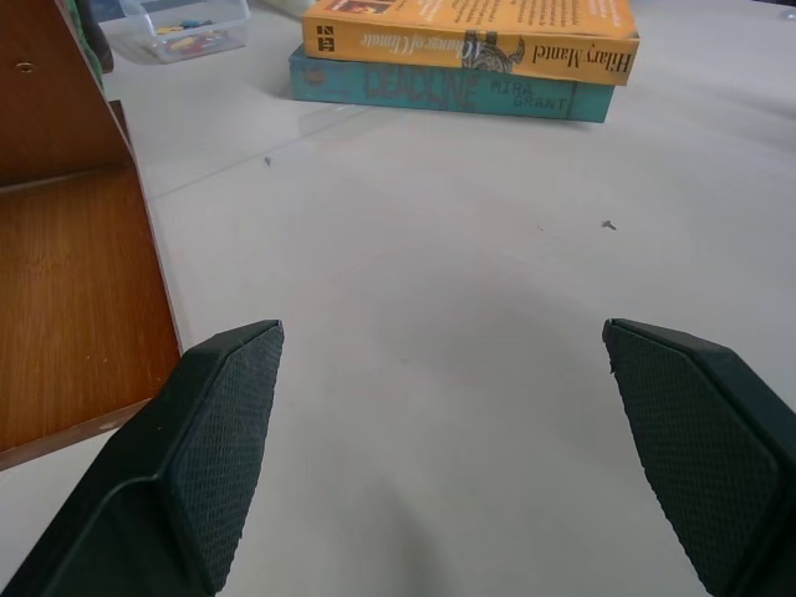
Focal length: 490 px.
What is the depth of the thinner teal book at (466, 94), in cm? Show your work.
Physical span ≈ 23.3 cm
Edges: (290, 71), (606, 113)
Apparent span = √((606 − 290)² + (113 − 71)²) = 319 px
Distance = focal length × physical span / apparent span = 490 × 23.3 / 319 = 35.8 cm
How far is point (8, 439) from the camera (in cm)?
16.3
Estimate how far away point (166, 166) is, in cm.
30.5
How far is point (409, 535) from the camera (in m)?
0.145
